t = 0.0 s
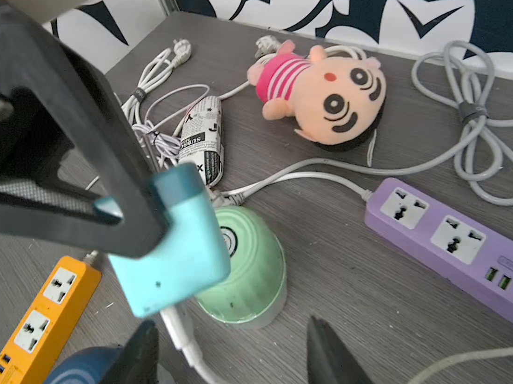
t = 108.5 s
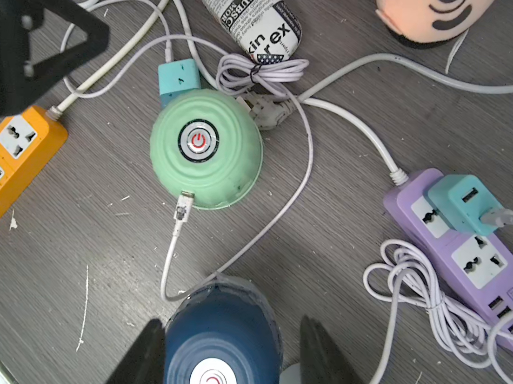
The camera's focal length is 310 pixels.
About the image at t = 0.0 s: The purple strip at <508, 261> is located twenty-eight centimetres from the end effector's fingertips.
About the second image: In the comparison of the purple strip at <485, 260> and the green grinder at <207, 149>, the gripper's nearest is the green grinder.
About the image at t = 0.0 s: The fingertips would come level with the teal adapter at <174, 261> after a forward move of two centimetres.
